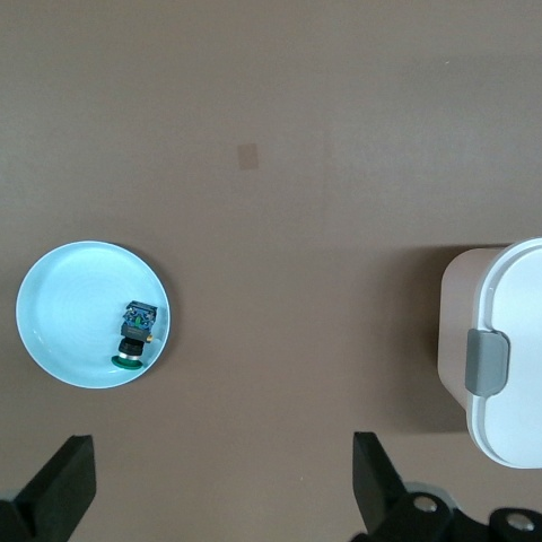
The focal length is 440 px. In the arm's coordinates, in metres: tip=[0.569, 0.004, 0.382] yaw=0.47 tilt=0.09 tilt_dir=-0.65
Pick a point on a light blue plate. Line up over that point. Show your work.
Light blue plate: at (76, 293)
Spot straight below the gripper: (234, 274)
Gap right in the image ≈ -0.196 m
Gap up in the image ≈ -0.019 m
Image right, in the arm's axes = (cos(yaw), sin(yaw)) = (cos(0.47), sin(0.47)) = (0.892, 0.453)
Image up, in the arm's axes = (-sin(yaw), cos(yaw)) = (-0.453, 0.892)
Move = gap right × image right + gap up × image up = -0.196 × (0.892, 0.453) + (-0.019) × (-0.453, 0.892) = (-0.166, -0.106) m
Goal = tip + move = (0.569, 0.004) + (-0.166, -0.106) = (0.403, -0.102) m
Distance to move = √((-0.166)² + (-0.106)²) = 0.197 m
Lined up before the move (within 0.02 m)? 0.197 ≥ 0.02, so no
